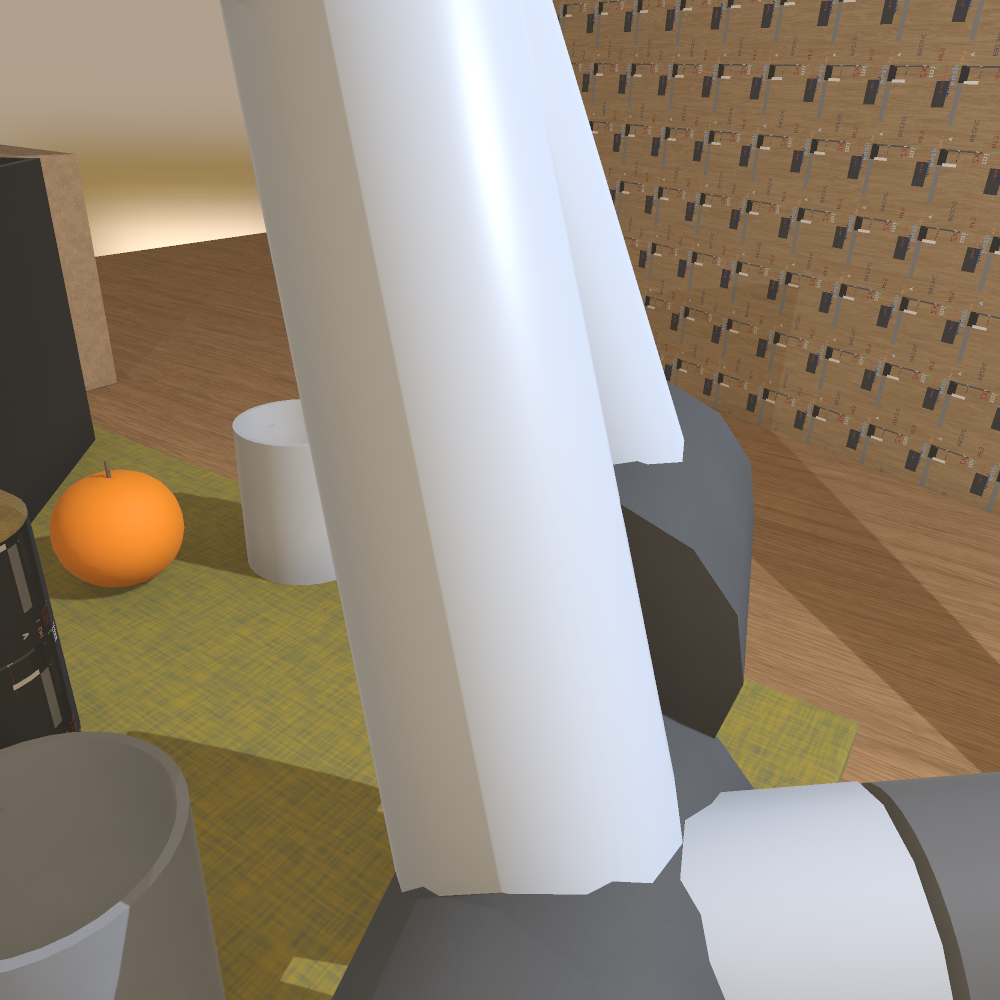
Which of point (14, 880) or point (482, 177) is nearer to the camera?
point (482, 177)

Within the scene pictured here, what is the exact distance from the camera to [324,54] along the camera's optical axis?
0.485ft

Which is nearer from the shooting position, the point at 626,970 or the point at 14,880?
the point at 626,970

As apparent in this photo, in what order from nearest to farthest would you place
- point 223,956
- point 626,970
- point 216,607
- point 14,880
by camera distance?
point 626,970
point 14,880
point 223,956
point 216,607

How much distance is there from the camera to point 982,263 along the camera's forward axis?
220.0 cm

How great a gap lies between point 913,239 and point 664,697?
2.540 meters

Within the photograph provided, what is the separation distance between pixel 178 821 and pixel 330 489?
0.355 feet

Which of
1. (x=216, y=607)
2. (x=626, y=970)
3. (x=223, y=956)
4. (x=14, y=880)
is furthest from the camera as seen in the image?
(x=216, y=607)

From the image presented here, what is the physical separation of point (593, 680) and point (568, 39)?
353.2 cm

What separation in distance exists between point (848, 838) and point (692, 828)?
0.100ft

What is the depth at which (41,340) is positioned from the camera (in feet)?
1.921

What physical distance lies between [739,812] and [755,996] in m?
0.035

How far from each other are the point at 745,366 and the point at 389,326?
9.561 feet

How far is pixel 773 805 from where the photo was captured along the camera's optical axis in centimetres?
17.5

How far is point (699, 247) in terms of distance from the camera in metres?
2.920

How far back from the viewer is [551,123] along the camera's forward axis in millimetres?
178

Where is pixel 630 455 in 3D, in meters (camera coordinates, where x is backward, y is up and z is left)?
(-0.199, 0.011, -0.032)

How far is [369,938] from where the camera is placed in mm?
161

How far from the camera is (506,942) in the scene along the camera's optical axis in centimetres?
14.0

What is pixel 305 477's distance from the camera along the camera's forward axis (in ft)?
1.550

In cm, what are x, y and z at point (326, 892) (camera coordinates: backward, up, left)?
(-31.4, -15.1, 6.7)

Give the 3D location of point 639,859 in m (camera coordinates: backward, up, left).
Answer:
(-0.155, -0.068, -0.026)

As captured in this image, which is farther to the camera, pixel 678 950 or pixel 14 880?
pixel 14 880
